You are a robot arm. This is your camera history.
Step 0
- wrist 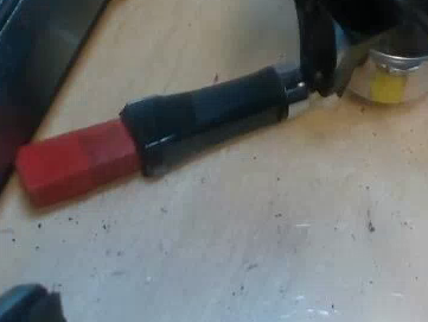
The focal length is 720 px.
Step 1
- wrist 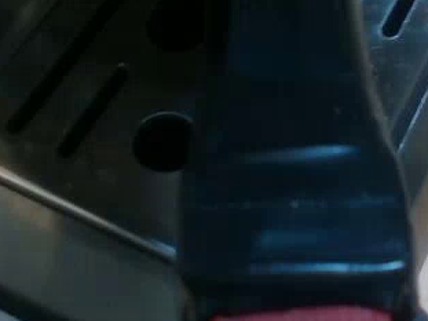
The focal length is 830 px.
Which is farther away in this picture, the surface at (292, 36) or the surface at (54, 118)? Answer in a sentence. The surface at (54, 118) is more distant.
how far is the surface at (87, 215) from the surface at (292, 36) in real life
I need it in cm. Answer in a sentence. It's about 12.4 cm.
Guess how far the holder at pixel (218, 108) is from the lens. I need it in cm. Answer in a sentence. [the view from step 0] It's roughly 31.3 cm from the lens.
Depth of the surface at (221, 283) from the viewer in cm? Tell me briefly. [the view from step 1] 8.8 cm or so.
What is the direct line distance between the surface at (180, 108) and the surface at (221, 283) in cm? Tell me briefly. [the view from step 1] 15.0 cm
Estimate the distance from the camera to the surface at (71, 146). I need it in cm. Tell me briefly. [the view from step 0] Around 30.4 cm.
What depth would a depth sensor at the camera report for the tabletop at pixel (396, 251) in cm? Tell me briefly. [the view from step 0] About 31.0 cm from the camera.
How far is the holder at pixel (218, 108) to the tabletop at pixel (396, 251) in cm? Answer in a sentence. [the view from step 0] I'd say 10.0 cm.
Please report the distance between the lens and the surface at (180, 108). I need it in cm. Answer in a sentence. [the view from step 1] The surface at (180, 108) sits about 23.5 cm away.
